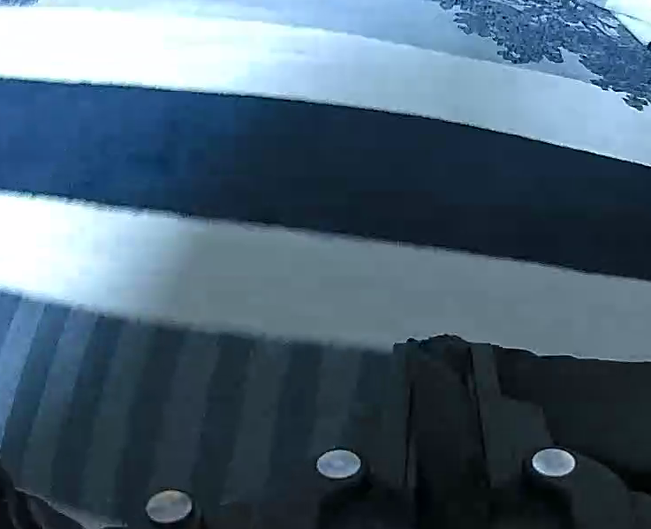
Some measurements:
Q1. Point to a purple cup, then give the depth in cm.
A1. I can't find the purple cup in this picture.

